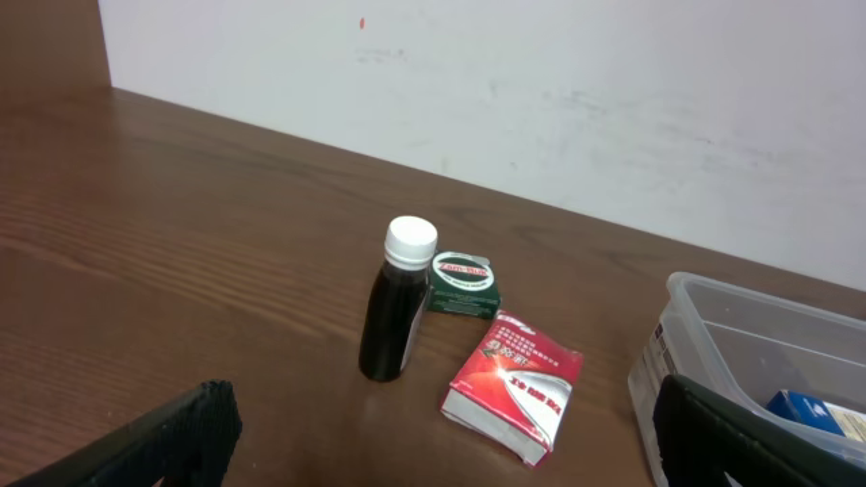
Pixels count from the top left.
- A puck slides from the container near 753,344 horizontally toward the right border of the image. Will it go over the image's central vertical line?
= no
- If you stood in front of the camera facing into its lens, which hand would be on the side of the container near 753,344: left or right?
= left
